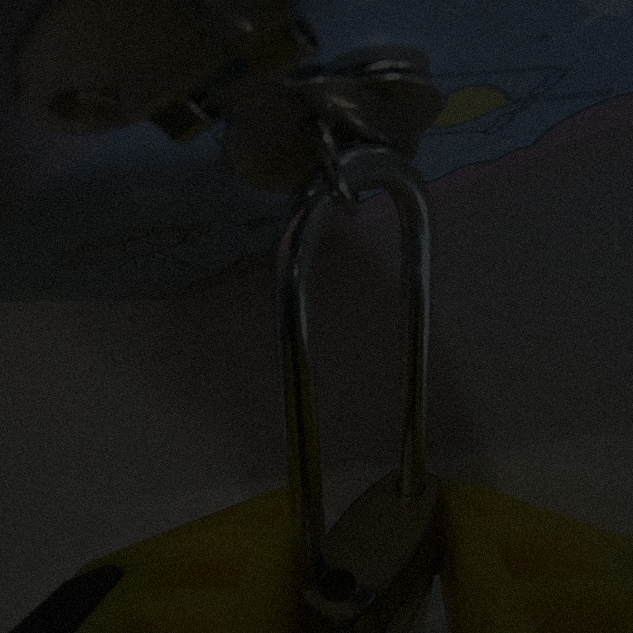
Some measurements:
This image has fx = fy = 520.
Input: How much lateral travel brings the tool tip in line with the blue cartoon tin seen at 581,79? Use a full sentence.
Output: Compared with the fingertips, the blue cartoon tin seen at 581,79 sits off to the side by 2.4 cm to the right.
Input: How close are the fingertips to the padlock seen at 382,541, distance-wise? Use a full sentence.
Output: The distance from the fingertips to the padlock seen at 382,541 is 1.9 cm.
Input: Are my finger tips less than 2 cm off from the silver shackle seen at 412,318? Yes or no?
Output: no
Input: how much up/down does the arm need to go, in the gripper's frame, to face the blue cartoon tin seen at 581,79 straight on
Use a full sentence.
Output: Aligning the fingers with the blue cartoon tin seen at 581,79, as seen in the wrist camera, takes a vertical move of 7.1 cm up.
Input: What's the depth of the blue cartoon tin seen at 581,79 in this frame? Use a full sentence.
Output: In camera coordinates, the blue cartoon tin seen at 581,79 has a depth of 6.2 cm.
